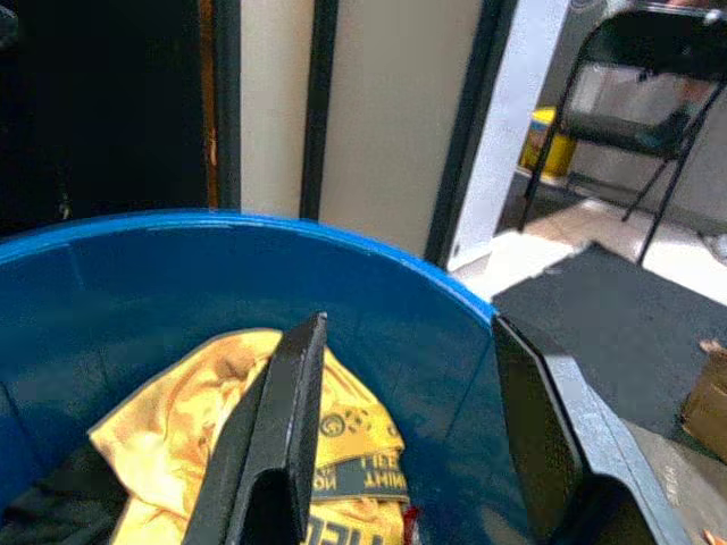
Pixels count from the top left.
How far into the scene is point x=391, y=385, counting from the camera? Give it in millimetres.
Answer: 292
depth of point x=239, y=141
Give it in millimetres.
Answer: 649
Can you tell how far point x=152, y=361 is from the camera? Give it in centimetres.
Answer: 30.3
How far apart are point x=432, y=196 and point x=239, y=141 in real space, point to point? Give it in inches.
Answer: 19.7
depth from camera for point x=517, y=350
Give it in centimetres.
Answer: 9.3
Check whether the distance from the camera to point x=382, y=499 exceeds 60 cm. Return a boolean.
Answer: False
